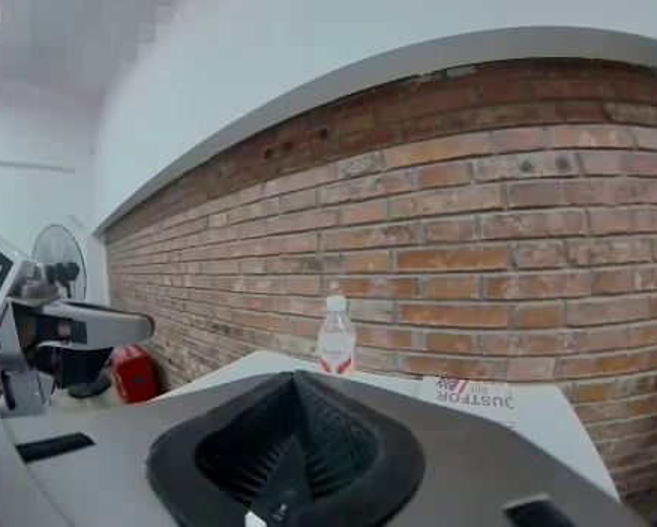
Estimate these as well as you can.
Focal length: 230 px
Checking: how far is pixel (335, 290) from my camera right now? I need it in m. 0.578 meters.
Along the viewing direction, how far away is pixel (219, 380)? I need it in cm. 49.5 centimeters.
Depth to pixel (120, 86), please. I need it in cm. 112.0 centimeters.
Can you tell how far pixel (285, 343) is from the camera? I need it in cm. 65.8 centimeters.
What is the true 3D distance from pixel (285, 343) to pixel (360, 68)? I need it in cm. 73.0 centimeters.
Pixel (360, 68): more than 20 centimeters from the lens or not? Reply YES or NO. YES.
